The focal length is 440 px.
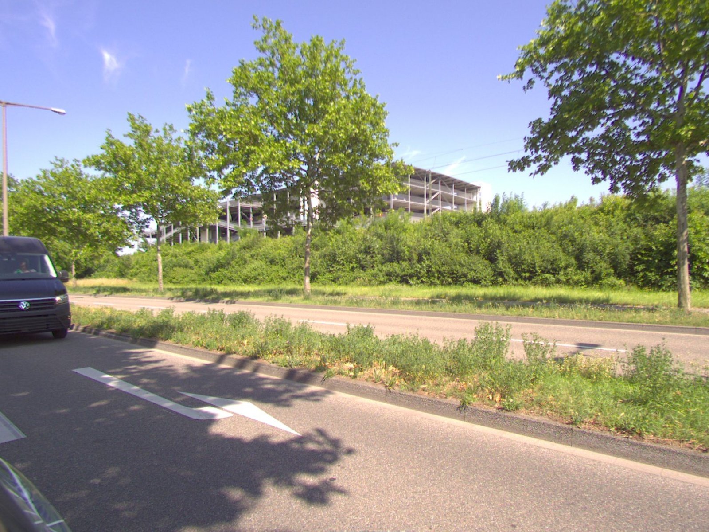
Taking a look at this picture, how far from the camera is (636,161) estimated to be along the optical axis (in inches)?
538

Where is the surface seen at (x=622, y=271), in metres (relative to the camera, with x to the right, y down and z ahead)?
(13.80, 0.29, 22.27)

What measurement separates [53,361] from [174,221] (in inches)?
1169

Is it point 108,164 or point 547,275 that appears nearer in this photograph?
point 547,275

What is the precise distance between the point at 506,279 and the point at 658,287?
24.5ft

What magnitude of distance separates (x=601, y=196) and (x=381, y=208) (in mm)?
17535

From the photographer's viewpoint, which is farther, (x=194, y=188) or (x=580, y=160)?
(x=194, y=188)

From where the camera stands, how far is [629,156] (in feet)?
46.2

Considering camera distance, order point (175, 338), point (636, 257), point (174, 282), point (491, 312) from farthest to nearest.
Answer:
point (174, 282) > point (636, 257) > point (491, 312) > point (175, 338)

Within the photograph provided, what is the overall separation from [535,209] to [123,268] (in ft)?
206

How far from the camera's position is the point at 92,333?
1159cm

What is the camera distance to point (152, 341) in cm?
925

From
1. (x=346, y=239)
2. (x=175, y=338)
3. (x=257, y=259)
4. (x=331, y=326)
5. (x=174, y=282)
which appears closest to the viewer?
(x=175, y=338)

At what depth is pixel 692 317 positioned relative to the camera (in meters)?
9.90

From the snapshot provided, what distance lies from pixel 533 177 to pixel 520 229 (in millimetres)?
16410

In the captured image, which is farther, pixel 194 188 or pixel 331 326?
pixel 194 188

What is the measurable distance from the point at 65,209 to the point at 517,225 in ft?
125

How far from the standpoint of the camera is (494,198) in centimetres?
3202

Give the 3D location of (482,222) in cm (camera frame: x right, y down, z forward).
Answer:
(951, -309, 3232)

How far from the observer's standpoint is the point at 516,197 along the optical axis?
33456 mm

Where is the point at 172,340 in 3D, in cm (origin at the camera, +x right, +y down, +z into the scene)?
(-362, 144, 896)

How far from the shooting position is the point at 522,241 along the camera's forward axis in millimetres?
26869

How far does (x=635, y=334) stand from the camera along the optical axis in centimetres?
944
